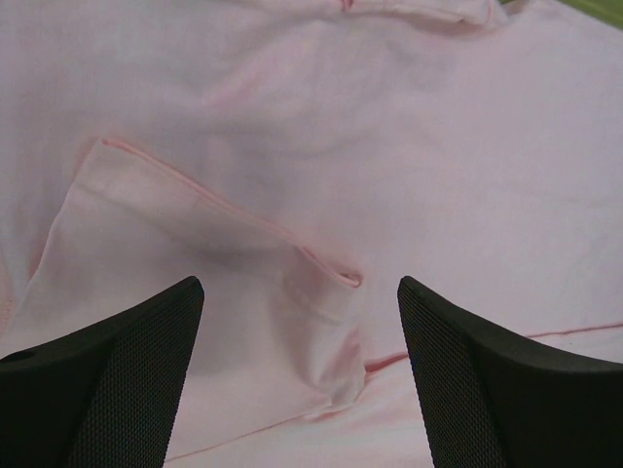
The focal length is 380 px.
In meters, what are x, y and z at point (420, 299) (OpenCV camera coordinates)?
(0.034, 0.020, 0.122)

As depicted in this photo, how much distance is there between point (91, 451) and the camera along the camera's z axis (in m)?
0.08

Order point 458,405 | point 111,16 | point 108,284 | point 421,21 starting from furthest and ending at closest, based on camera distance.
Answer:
point 421,21 > point 108,284 > point 111,16 > point 458,405

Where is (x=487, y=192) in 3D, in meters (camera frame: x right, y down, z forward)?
(0.109, -0.029, 0.238)

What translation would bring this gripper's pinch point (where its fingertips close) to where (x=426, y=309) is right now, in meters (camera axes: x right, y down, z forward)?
(0.040, 0.003, -0.034)

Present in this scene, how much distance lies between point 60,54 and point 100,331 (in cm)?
12.5

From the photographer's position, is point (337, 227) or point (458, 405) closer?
point (458, 405)

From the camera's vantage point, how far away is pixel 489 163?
0.766 feet

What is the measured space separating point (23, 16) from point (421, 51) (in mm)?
180

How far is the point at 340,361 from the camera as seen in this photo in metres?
0.23

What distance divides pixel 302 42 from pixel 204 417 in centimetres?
19.9

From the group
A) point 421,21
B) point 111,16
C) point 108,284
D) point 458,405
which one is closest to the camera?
point 458,405

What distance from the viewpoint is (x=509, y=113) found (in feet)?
0.76

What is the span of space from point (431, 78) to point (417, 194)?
64 millimetres

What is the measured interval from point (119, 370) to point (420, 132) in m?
0.19

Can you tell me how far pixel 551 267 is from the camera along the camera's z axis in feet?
0.90

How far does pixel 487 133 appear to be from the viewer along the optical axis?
0.23 metres

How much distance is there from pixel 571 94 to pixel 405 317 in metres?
0.21

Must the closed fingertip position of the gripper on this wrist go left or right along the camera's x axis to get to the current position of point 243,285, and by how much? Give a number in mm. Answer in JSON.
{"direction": "left", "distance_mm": 30}

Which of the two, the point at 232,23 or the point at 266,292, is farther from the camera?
the point at 266,292

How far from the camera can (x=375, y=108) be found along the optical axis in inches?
7.93

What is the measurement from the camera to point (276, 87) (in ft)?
0.60

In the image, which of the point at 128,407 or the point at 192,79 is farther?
the point at 192,79

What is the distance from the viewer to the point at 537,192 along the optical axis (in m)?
0.25

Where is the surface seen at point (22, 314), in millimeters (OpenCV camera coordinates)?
(-129, 33, 167)

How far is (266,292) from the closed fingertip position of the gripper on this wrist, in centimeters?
5.7

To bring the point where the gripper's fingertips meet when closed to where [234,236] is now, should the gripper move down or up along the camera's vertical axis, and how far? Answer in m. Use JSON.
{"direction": "up", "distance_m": 0.020}
